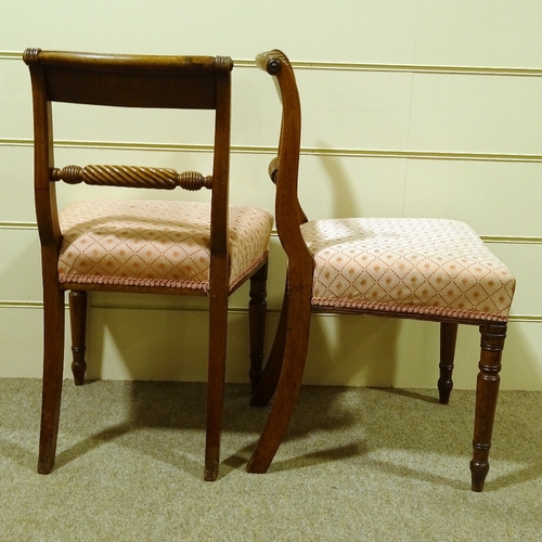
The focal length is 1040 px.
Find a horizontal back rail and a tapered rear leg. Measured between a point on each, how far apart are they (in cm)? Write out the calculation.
Horizontal back rail: pixel (129, 79), depth ~ 197.1 cm
Tapered rear leg: pixel (215, 382), depth ~ 217.9 cm
Difference across the image ~ 61.2 cm
Depth difference = 217.9 - 197.1 = 20.8 cm
Distance = sqrt(difference across the image**2 + depth difference**2) = sqrt(61.2**2 + 20.8**2) = 64.6 cm
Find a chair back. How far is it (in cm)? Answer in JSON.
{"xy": [288, 164], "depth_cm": 207.5}
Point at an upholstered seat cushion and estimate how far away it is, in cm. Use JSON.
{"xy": [156, 242], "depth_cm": 211.2}
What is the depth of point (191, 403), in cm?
256.3
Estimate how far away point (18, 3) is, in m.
2.42
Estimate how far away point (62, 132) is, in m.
2.51
